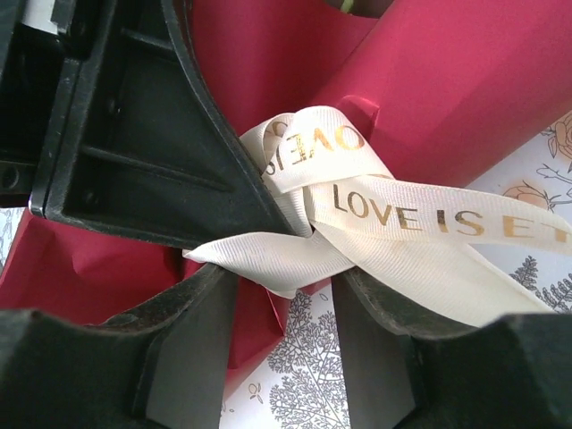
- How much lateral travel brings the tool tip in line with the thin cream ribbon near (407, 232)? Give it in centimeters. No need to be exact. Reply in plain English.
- With respect to the gripper tips, the lateral displacement of the thin cream ribbon near (407, 232) is 4cm right.
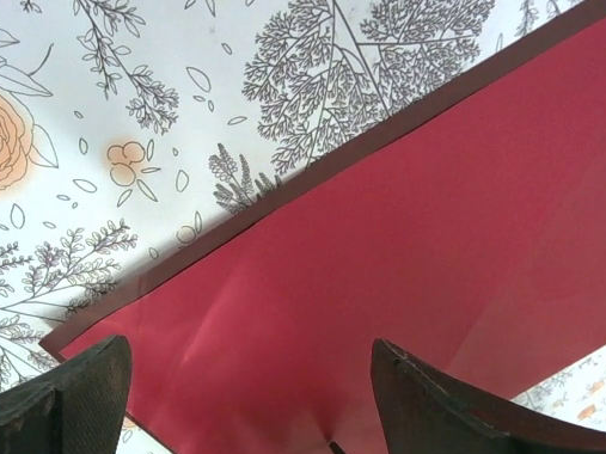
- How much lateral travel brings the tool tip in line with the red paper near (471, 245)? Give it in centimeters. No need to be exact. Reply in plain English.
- With respect to the gripper tips, the lateral displacement of the red paper near (471, 245) is 12cm right.
